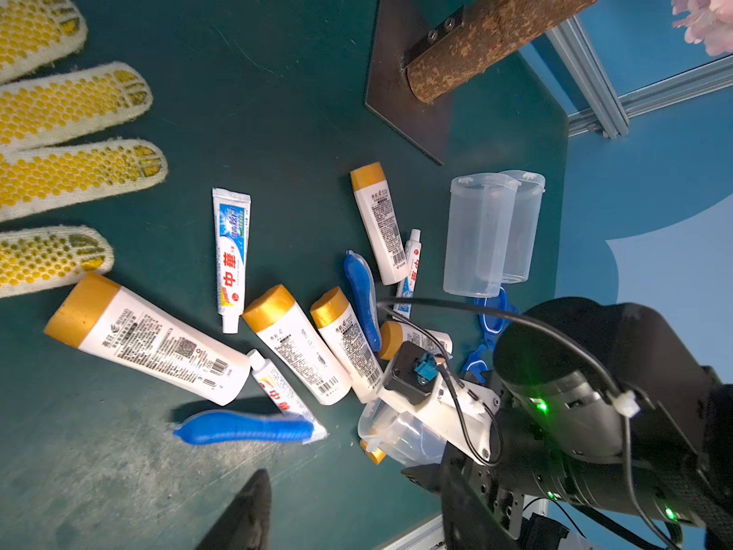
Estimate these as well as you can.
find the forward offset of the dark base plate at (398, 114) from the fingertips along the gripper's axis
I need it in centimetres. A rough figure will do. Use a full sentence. The remaining forward travel before the fingers are even with the dark base plate at (398, 114) is 34 centimetres.
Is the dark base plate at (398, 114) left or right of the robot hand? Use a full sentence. For alignment with the dark base plate at (398, 114), the direction of travel is right.
